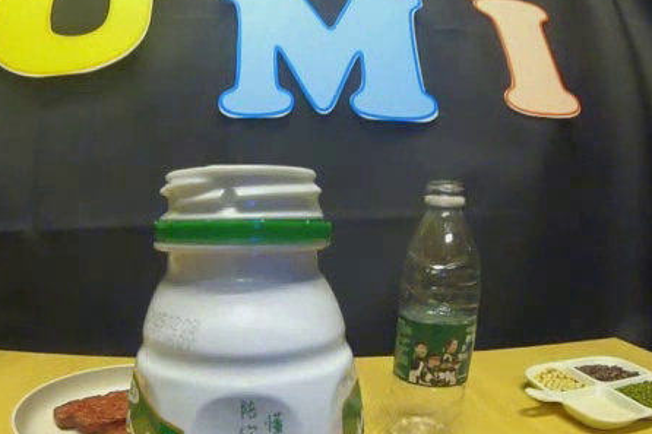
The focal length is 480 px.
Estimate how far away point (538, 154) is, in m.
0.686
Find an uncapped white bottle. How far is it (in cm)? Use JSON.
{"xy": [244, 431], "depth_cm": 9.0}
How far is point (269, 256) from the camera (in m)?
0.097
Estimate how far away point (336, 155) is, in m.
0.657
